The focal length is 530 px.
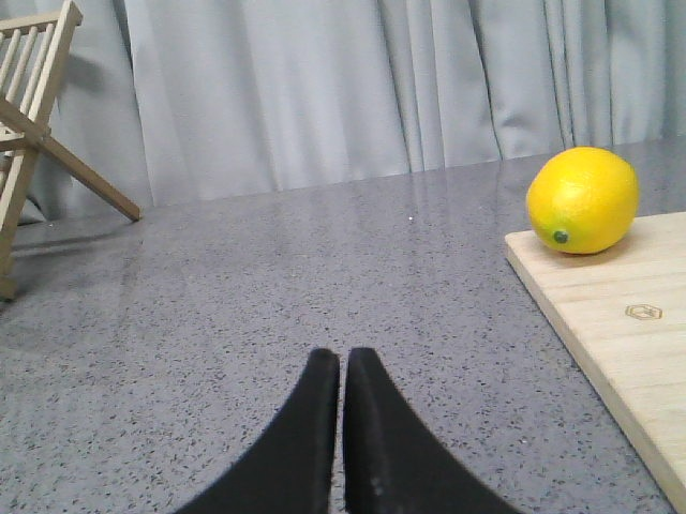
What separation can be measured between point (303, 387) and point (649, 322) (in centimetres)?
24.0

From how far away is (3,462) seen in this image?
0.902 ft

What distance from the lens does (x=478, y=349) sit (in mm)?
302

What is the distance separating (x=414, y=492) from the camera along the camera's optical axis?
6.4 cm

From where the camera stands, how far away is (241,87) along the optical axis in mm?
714

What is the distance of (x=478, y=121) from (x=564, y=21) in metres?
0.15

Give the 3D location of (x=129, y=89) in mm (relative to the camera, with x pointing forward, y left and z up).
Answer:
(709, 285, 195)

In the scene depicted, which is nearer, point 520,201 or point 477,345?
point 477,345

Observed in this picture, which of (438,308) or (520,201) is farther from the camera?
(520,201)

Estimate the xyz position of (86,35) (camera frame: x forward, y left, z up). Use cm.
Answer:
(68.6, 33.1, 25.7)

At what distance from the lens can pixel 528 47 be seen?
0.67 meters

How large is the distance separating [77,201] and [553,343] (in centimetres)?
71.1

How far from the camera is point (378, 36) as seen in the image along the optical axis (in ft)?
2.23

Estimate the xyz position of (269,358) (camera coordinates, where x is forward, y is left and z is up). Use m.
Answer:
(0.328, 0.046, -0.076)

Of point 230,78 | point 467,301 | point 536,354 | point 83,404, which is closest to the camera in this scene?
point 536,354

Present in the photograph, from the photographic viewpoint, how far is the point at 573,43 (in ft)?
2.17

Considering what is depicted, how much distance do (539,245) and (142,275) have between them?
1.182 ft

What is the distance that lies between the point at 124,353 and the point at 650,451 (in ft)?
1.03

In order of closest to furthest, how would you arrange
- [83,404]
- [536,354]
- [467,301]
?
[536,354]
[83,404]
[467,301]

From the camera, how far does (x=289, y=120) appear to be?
73.7cm

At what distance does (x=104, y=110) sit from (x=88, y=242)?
0.19 meters

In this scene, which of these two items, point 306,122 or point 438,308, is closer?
point 438,308

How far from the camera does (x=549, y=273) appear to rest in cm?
33.8
